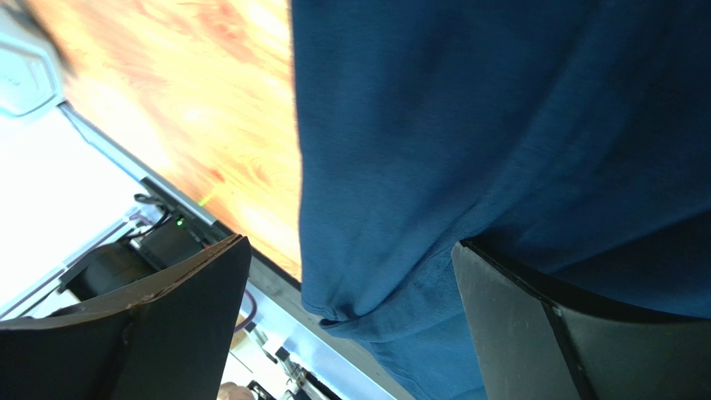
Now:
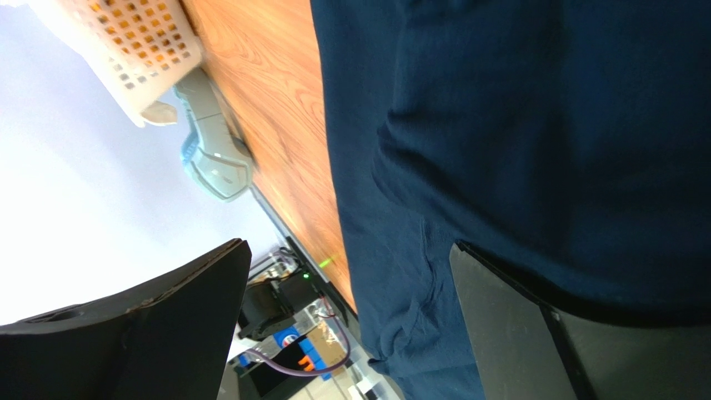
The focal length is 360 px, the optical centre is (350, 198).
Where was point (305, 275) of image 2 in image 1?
[179, 222]
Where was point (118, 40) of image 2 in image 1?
out of view
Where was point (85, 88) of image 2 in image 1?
out of view
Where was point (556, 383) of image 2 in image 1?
on the gripper
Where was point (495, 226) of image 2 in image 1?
moved
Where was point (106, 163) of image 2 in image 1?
out of view
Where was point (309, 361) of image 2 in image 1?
hidden
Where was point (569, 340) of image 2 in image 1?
on the gripper
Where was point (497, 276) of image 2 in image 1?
on the gripper
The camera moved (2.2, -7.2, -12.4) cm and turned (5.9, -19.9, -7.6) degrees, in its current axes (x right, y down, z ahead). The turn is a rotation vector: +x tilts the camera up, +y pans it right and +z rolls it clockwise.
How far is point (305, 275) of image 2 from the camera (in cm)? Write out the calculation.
Match in image 1: (179, 222)
Lens distortion: small
Corrected for the turn = (179, 222) rotated by (-5.9, 19.9, 7.6) degrees = (310, 243)
Shift in y = 243 - 275 = -32 px
Pixels from centre = 243 - 198 = 45 px
Depth = (focal length * move down - pixels from centre * move ahead) / shift = (360 * (-7.2) - 45 * (-12.4)) / (-32) = (-2592 - (-558)) / (-32) = -2034 / (-32) = 63.6 cm
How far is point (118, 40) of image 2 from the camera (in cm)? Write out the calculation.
Match in image 1: out of view, so can't triangulate
Depth by eye: about 34.9 cm
